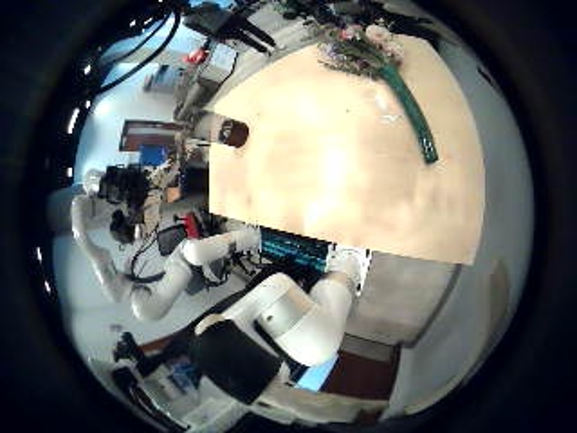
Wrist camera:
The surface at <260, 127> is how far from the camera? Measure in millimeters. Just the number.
497
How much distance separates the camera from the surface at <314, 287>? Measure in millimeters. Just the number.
268
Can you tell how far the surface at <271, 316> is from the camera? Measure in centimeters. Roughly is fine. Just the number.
16
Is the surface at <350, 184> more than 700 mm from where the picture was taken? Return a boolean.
false
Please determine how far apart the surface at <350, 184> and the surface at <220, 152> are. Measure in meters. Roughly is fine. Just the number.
0.70
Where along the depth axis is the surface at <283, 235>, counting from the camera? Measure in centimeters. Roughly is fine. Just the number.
55
